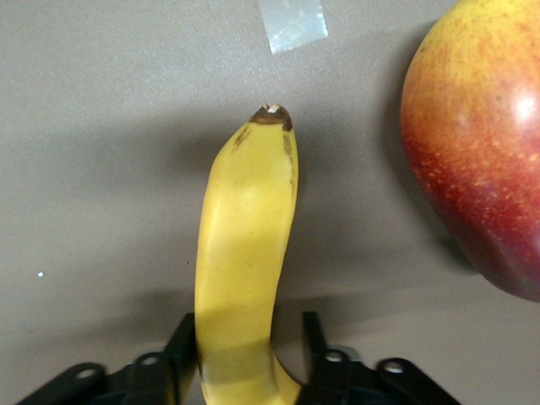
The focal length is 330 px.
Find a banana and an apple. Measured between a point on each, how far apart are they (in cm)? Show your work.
Banana: pixel (250, 197), depth ≈ 11.3 cm
Apple: pixel (469, 114), depth ≈ 9.9 cm
Offset in the image plane ≈ 7.3 cm
Depth offset = 11.3 - 9.9 = 1.4 cm
Total distance = sqrt(offset in the image plane^2 + depth offset^2) = sqrt(7.3^2 + 1.4^2) = 7.4 cm
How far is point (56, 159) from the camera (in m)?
0.137
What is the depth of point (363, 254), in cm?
16.0
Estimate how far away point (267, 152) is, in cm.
11.2
